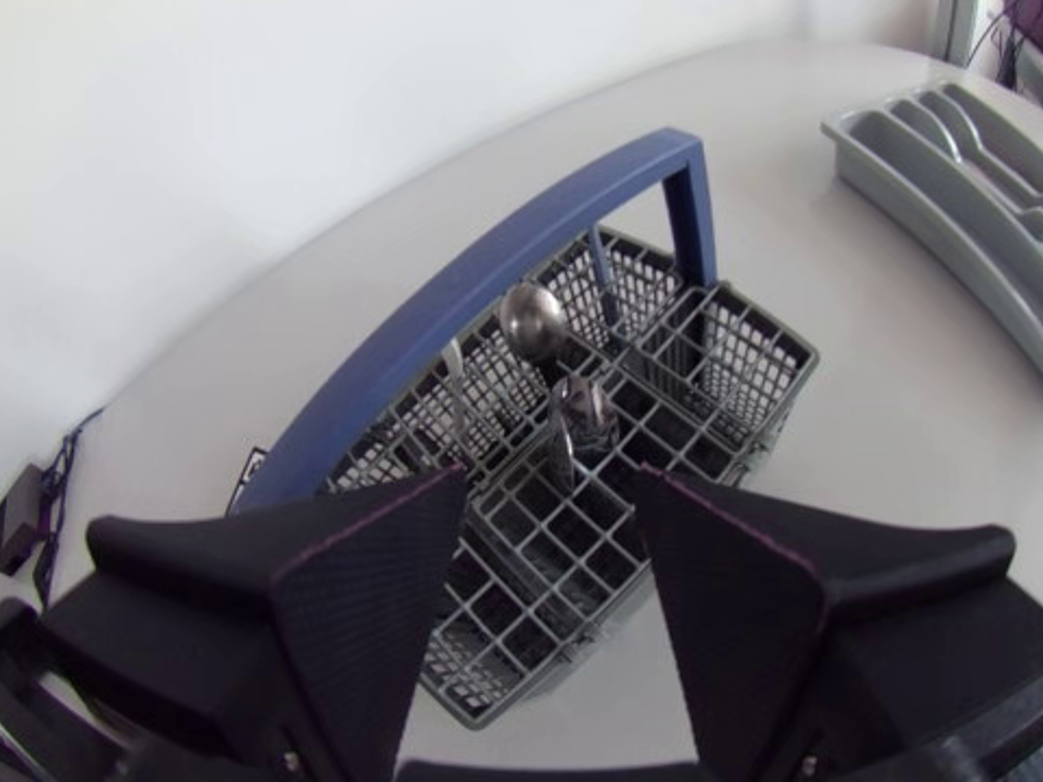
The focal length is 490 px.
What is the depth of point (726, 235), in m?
0.402
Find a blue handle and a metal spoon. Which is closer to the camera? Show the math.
Blue handle: at (476, 268), depth: about 13.1 cm
Metal spoon: at (533, 324), depth: about 20.7 cm
Depths: 13.1 < 20.7
Answer: blue handle
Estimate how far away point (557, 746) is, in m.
0.224
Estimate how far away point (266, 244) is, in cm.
53.4
